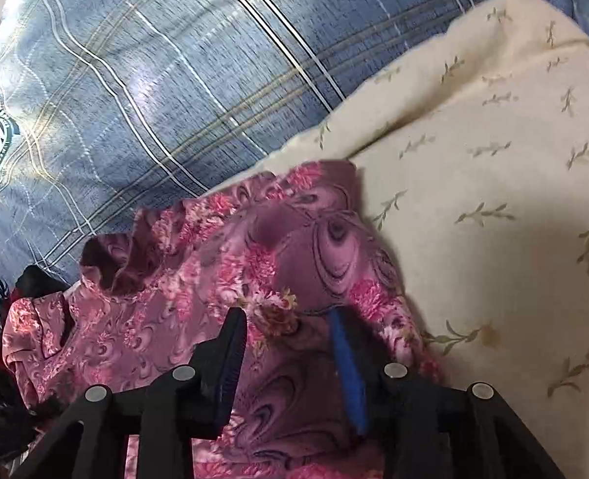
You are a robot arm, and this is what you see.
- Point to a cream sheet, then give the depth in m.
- [499, 196], 0.115 m
